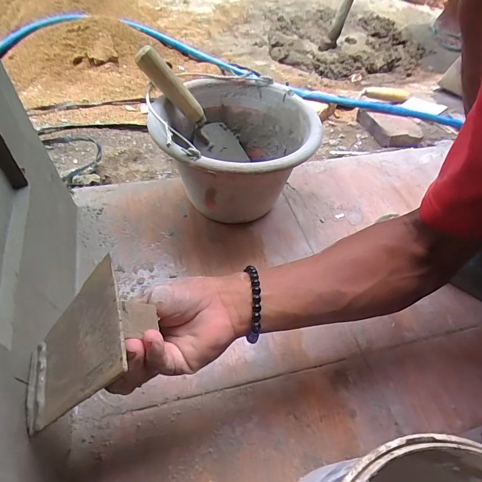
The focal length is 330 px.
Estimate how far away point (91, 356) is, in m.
0.24
